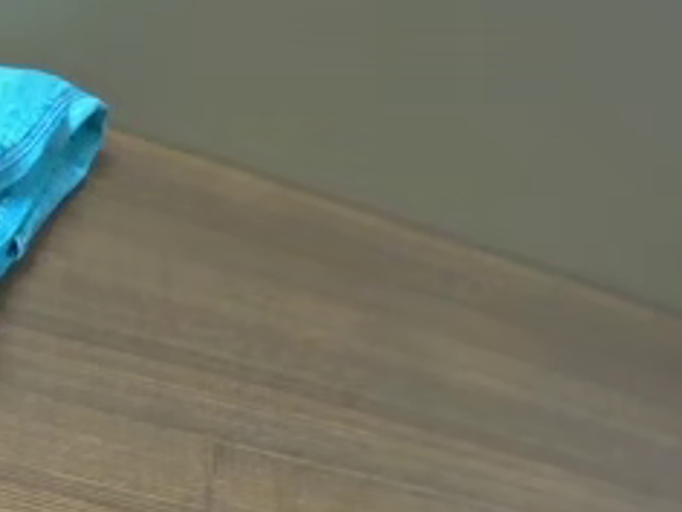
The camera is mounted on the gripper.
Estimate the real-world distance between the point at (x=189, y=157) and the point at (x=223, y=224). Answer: 0.080 metres or so.
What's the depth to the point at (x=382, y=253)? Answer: That's 0.614 metres.
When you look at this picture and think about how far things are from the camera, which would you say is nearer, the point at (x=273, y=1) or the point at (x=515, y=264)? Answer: It looks like the point at (x=273, y=1) is nearer.
